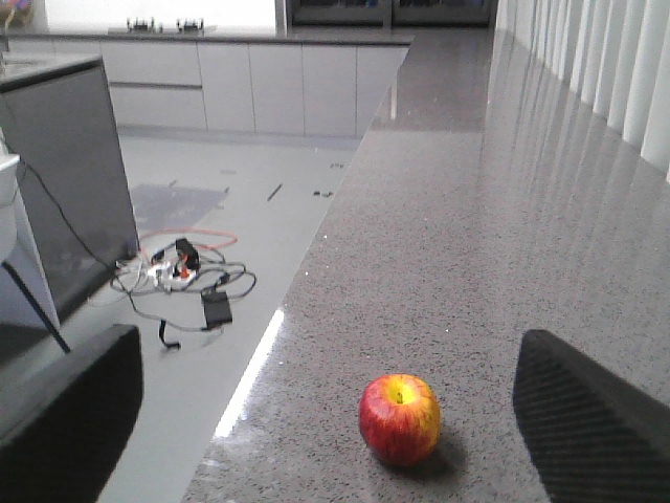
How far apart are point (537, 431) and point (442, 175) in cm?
104.2

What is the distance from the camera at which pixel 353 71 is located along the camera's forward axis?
12.307 feet

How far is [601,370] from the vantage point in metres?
0.099

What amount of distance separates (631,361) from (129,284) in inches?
84.38

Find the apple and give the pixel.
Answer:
(399,417)

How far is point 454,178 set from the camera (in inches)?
43.26

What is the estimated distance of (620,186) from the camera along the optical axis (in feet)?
3.446

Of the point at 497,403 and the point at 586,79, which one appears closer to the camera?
the point at 497,403

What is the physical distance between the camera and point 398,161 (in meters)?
1.206

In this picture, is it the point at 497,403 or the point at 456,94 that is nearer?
the point at 497,403

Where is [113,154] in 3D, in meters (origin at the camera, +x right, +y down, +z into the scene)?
(-0.969, -0.355, 2.284)

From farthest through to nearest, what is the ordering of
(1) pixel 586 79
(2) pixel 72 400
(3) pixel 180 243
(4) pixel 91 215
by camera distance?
(3) pixel 180 243
(4) pixel 91 215
(1) pixel 586 79
(2) pixel 72 400

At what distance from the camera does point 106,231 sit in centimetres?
231.5

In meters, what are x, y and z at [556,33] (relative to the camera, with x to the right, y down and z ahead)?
(0.943, -0.860, 2.210)

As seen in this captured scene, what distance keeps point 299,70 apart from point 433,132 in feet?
8.617

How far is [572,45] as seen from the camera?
200.2 centimetres

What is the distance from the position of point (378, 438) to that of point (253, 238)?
2.335 meters

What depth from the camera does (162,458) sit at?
1492 mm
